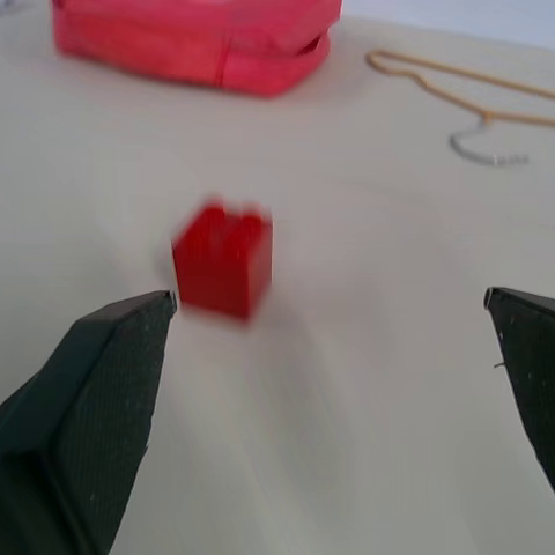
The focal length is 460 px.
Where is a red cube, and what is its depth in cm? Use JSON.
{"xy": [221, 253], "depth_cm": 17.8}
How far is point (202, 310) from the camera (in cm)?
20.1
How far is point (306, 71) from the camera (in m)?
0.392
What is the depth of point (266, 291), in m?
0.217
